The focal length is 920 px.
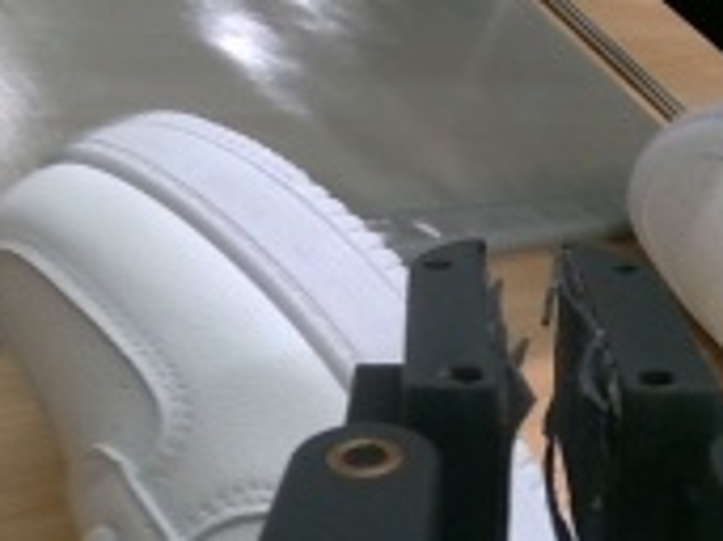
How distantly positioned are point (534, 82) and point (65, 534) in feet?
1.263

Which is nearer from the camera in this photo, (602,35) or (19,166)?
(19,166)

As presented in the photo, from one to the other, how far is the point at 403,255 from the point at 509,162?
0.369 ft

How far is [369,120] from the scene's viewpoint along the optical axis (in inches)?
17.19

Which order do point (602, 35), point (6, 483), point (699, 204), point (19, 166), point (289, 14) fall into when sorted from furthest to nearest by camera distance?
point (602, 35) > point (289, 14) > point (699, 204) > point (19, 166) > point (6, 483)

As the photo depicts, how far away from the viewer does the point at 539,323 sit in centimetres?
36.6

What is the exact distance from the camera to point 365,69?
1.549 ft

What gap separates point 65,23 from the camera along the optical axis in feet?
1.342

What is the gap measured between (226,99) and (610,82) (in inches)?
10.84

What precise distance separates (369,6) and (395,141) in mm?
132

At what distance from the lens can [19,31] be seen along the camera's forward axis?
0.392 meters

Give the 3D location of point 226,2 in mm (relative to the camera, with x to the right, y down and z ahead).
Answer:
(-65, -131, 471)

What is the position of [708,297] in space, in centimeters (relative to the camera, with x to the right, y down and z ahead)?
(14.8, 1.1, 37.8)

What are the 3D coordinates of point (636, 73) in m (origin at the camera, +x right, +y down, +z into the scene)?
(0.182, -0.130, 0.601)

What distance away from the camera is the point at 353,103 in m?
0.442

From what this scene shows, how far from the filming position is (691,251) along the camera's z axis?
383mm

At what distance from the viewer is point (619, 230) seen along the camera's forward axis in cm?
44.1

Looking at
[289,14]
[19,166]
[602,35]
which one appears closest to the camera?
[19,166]

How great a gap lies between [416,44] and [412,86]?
0.048 meters

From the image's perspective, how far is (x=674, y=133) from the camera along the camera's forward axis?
0.394 metres

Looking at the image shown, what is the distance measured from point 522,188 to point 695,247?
0.303 feet

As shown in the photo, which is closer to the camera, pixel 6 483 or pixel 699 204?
pixel 6 483
